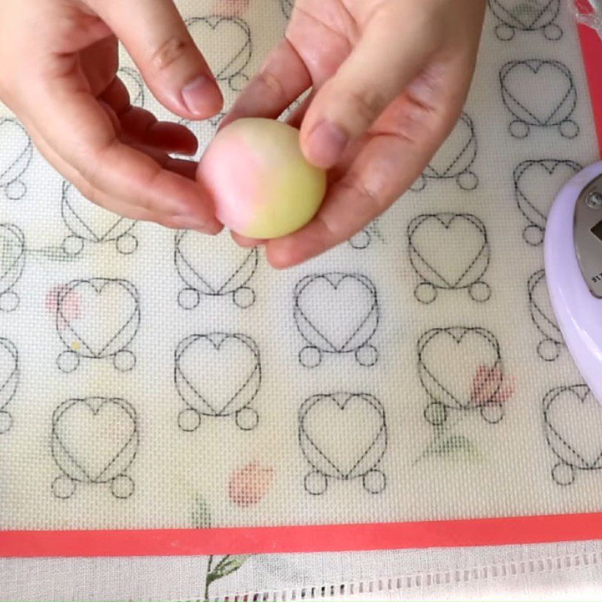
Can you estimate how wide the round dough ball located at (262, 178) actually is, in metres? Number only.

0.041

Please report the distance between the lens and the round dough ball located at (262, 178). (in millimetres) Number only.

336

